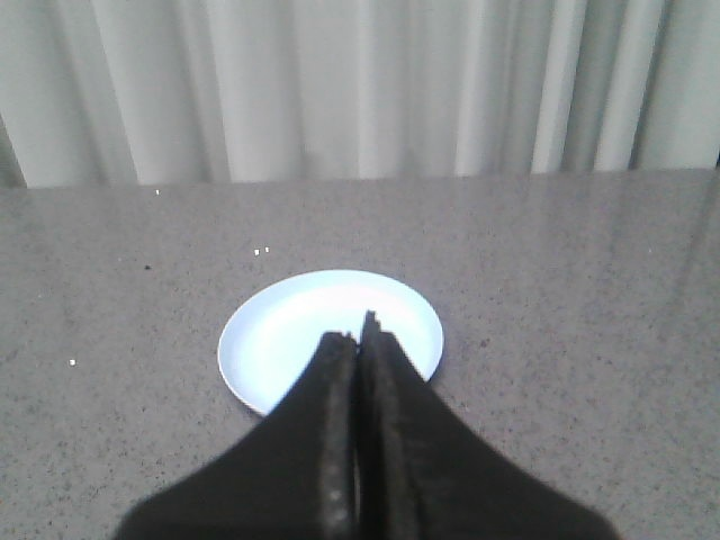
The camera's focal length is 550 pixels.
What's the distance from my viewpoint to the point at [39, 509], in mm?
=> 355 mm
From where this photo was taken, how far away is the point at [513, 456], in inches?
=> 14.7 in
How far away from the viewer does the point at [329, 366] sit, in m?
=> 0.101 m
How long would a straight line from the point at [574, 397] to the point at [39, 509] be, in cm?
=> 37.3 cm
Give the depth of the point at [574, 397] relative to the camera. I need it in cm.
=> 41.2 cm
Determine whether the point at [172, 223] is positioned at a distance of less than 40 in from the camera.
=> yes
